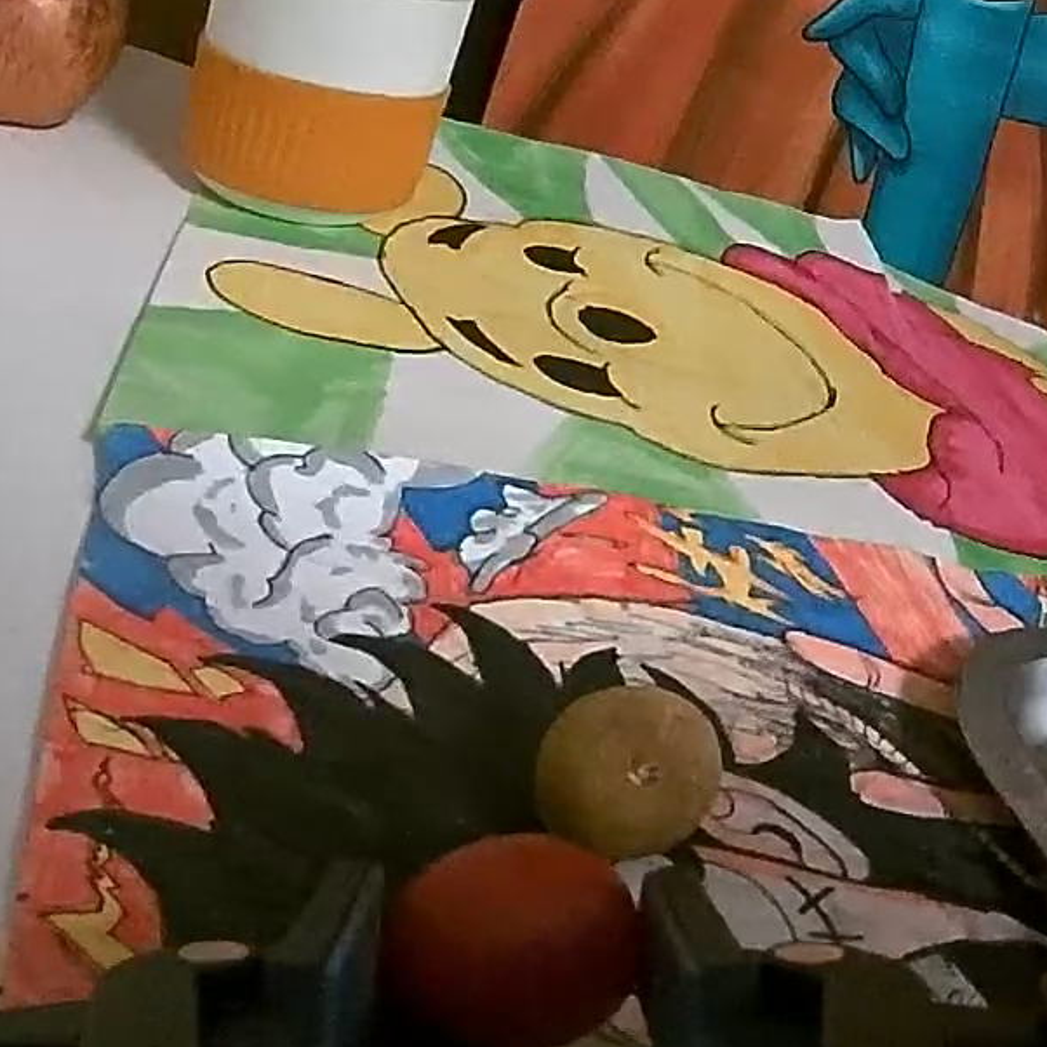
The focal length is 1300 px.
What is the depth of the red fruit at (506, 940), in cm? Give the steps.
True size ≈ 2.7 cm
Edges: (466, 845), (552, 1045)
Size in pixels = sqrt((552 - 466)^2 + (1045 - 845)^2) = 218 px
Depth = focal length * true size / size in pixels = 1300 * 2.7 / 218 = 16.1 cm
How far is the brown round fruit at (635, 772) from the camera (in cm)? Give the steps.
True size ≈ 2.7 cm
Edges: (547, 729), (708, 809)
Size in pixels = sqrt((708 - 547)^2 + (809 - 729)^2) = 180 px
Depth = focal length * true size / size in pixels = 1300 * 2.7 / 180 = 19.5 cm
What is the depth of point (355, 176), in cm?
37.3
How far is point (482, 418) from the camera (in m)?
0.30
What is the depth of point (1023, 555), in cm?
31.8
